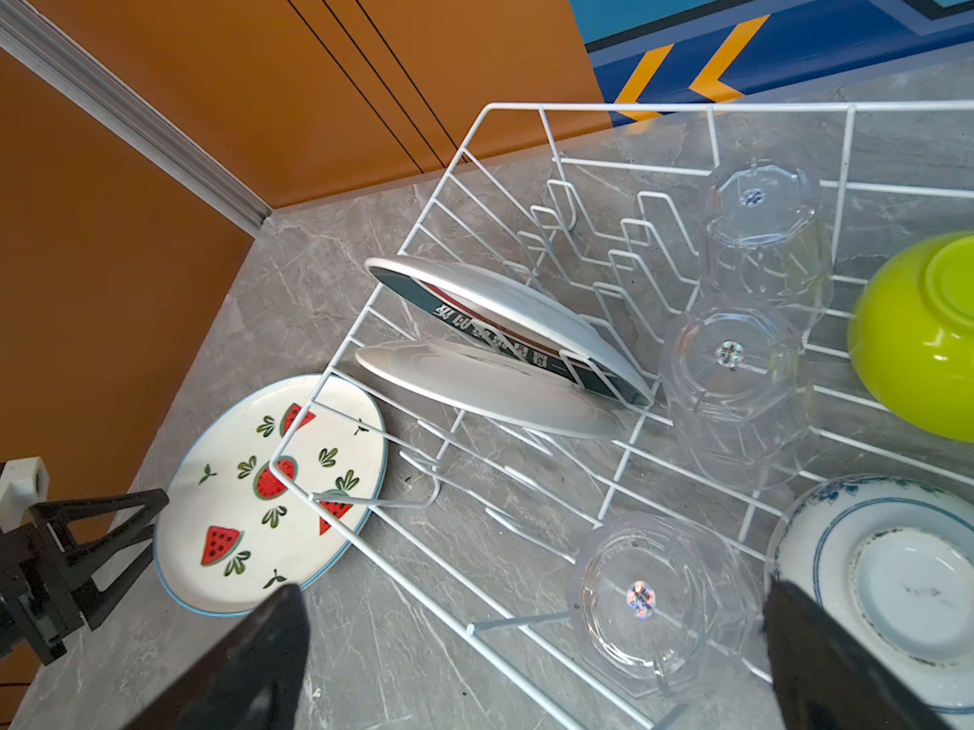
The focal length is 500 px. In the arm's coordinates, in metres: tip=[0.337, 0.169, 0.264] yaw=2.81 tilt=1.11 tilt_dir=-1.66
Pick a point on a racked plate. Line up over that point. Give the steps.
Racked plate: pixel (495, 333)
Going straight down, the gripper lands at: (682, 642)
Error right in the image ≈ -0.068 m
Error up in the image ≈ 0.132 m
Image right, in the arm's axes = (cos(yaw), sin(yaw)) = (cos(2.81), sin(2.81)) = (-0.946, 0.326)
Image up, in the arm's axes = (-sin(yaw), cos(yaw)) = (-0.326, -0.946)
Move = error right × image right + error up × image up = -0.068 × (-0.946, 0.326) + 0.132 × (-0.326, -0.946) = (0.021, -0.147) m
Target = tip + move = (0.337, 0.169) + (0.021, -0.147) = (0.358, 0.022) m
Length of the move = √(0.021² + (-0.147)²) = 0.148 m
Lined up to begin with (within 0.02 m)? 0.148 ≥ 0.02, so no
